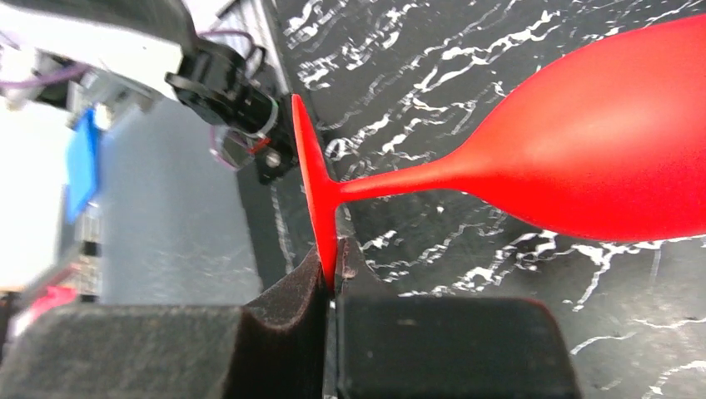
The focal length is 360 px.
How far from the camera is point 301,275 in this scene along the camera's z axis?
10.0 cm

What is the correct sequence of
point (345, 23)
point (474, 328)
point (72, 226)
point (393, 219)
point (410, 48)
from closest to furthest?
point (474, 328) → point (393, 219) → point (410, 48) → point (345, 23) → point (72, 226)

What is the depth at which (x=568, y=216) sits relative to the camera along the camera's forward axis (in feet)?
0.399

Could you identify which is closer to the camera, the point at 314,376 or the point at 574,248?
the point at 314,376

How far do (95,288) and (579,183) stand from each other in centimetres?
80.5

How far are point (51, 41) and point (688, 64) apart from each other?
52.2 cm

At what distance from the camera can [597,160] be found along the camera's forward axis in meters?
0.109

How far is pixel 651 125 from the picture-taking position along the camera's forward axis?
0.338 feet

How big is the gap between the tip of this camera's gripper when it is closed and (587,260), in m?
0.236

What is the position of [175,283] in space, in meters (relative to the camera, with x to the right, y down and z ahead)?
(-0.270, 0.121, 0.544)

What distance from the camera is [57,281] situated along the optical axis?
2.359ft

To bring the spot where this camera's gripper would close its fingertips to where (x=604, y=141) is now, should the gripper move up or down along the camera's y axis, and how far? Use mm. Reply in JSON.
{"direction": "up", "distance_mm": 36}

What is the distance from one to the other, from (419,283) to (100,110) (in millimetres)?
925

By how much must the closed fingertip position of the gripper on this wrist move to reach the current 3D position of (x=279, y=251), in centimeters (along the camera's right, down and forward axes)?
(-8.5, 4.3, 30.2)

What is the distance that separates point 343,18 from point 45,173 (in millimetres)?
1152

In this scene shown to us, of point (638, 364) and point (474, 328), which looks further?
point (638, 364)

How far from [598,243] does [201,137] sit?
58.1 cm

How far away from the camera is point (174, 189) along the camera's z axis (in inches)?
24.25

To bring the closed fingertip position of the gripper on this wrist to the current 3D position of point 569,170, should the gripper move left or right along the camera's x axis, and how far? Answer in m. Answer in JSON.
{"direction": "right", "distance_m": 0.076}

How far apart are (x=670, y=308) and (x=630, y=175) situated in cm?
21.6

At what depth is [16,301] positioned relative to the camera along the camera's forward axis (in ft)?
2.514

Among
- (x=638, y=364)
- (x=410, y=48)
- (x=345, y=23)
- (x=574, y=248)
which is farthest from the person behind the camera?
(x=345, y=23)

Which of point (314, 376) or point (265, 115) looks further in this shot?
point (265, 115)

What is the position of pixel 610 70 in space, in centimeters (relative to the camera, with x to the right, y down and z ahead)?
(7.9, -4.1, 11.0)

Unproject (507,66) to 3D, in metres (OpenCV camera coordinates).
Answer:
(0.155, -0.138, 0.361)

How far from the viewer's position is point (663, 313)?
0.251 m

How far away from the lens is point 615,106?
107 mm
